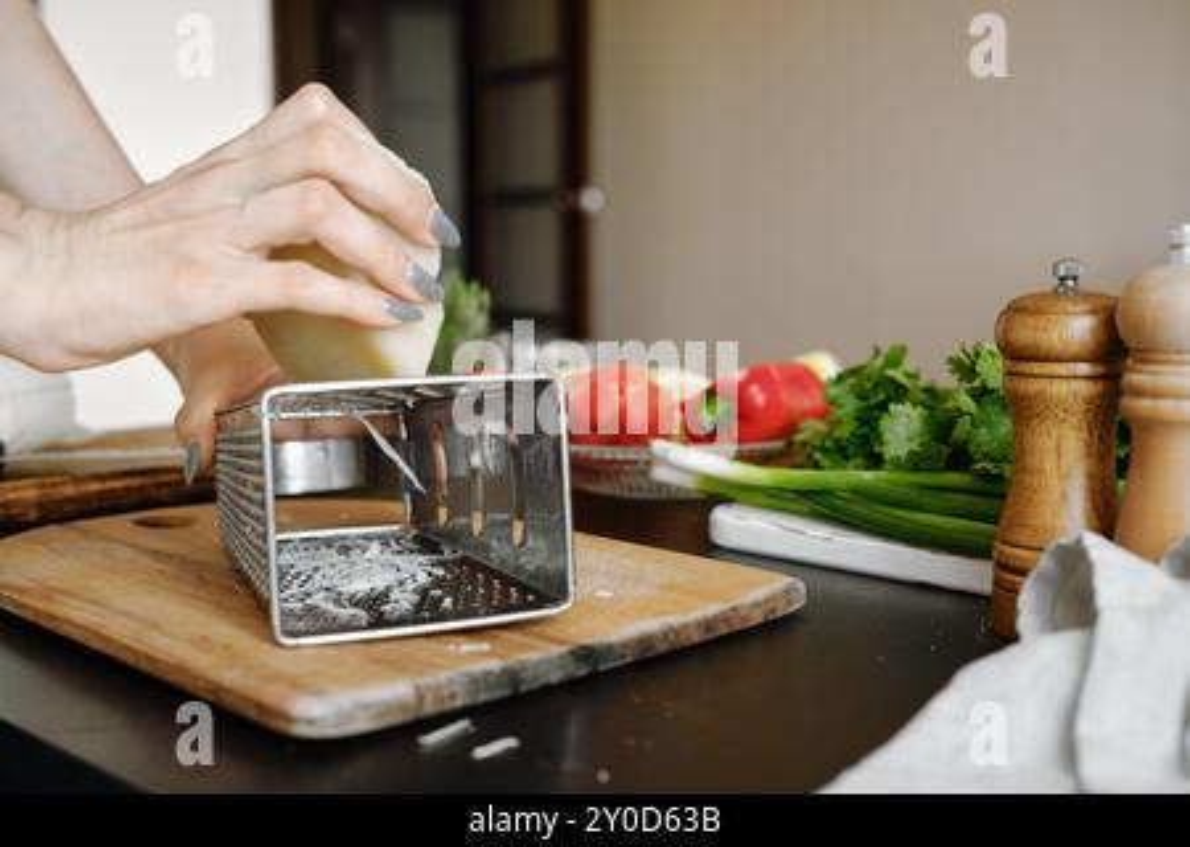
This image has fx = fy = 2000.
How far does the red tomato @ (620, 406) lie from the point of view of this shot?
1313 mm
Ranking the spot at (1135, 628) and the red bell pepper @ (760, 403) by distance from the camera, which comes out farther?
the red bell pepper @ (760, 403)
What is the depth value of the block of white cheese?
918 mm
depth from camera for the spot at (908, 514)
995 mm
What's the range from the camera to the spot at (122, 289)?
898 mm
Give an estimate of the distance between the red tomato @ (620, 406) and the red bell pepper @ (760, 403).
99 mm
